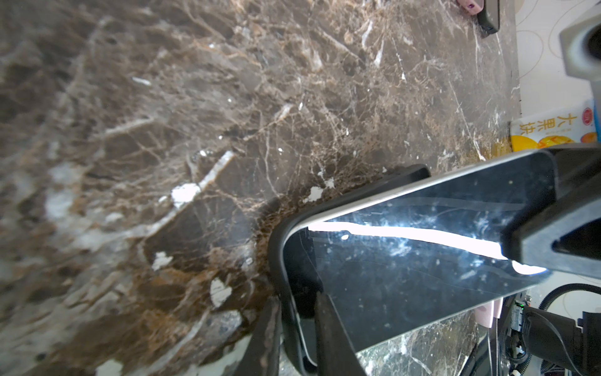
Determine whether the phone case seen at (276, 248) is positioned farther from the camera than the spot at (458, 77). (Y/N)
N
